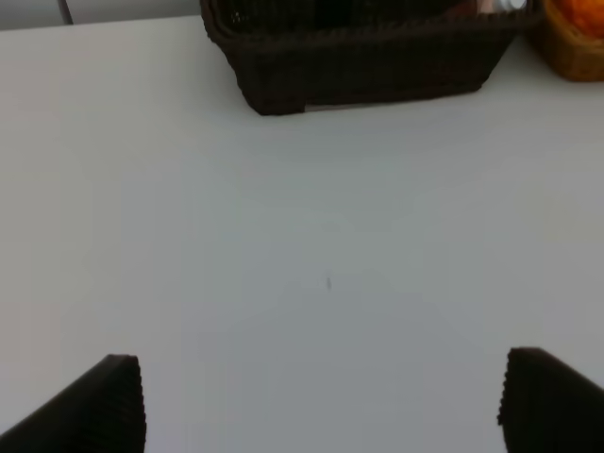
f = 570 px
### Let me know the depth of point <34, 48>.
64.3 centimetres

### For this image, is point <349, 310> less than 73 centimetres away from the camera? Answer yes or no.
yes

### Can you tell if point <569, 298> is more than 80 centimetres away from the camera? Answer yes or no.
no

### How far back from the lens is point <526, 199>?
51.5 centimetres

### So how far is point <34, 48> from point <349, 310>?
46.9 centimetres

